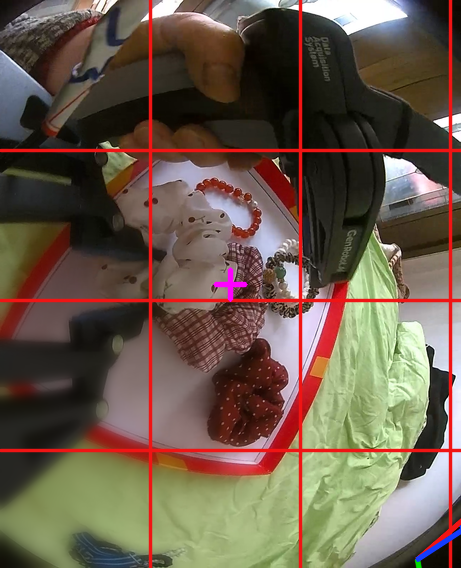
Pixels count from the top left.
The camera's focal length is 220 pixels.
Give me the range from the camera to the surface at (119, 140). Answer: 8 centimeters
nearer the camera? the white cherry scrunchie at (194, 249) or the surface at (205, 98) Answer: the surface at (205, 98)
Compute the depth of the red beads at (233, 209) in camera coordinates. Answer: 19 centimeters
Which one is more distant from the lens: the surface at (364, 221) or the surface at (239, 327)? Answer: the surface at (239, 327)
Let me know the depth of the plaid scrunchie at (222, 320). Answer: 14 centimeters
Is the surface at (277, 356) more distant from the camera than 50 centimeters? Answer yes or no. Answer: no
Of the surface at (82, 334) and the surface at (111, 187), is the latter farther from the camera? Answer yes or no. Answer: yes
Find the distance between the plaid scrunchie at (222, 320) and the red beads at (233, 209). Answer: 10 centimeters
